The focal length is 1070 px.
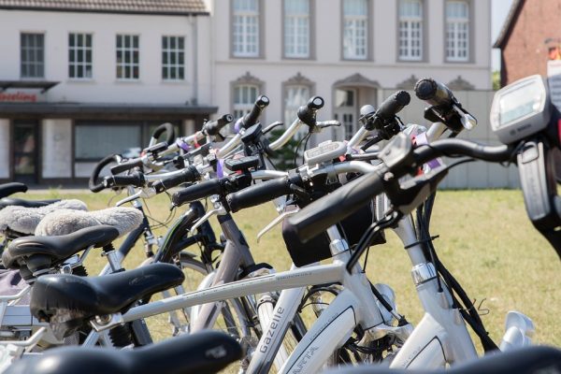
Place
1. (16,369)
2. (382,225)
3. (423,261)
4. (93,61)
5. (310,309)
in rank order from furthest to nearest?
1. (93,61)
2. (310,309)
3. (423,261)
4. (382,225)
5. (16,369)

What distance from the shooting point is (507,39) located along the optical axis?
45.3 meters

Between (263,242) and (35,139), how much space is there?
27169 mm

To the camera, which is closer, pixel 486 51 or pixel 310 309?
pixel 310 309

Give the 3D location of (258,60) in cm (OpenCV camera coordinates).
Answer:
(-87, -499, 4216)

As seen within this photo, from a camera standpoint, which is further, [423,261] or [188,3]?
[188,3]

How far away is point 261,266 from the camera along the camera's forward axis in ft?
14.6

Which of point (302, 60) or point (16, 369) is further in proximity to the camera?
point (302, 60)

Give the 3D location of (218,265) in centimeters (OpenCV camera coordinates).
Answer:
(-27, 34, 471)

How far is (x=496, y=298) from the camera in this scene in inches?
357

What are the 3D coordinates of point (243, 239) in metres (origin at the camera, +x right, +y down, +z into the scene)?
(-0.16, 0.23, 4.60)

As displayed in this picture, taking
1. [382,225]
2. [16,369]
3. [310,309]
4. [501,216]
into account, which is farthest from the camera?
[501,216]

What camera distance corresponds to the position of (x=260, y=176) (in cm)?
384

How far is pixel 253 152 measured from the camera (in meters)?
4.60

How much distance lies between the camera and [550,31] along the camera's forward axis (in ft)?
138

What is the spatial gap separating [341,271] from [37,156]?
37741 mm

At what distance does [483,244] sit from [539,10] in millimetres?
30909

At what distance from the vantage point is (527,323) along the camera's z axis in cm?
316

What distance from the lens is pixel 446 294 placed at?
9.66 ft

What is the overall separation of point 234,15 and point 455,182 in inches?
513

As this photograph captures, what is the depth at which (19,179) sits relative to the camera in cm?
3981

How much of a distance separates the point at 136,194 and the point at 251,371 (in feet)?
6.41

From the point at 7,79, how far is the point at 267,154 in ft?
119
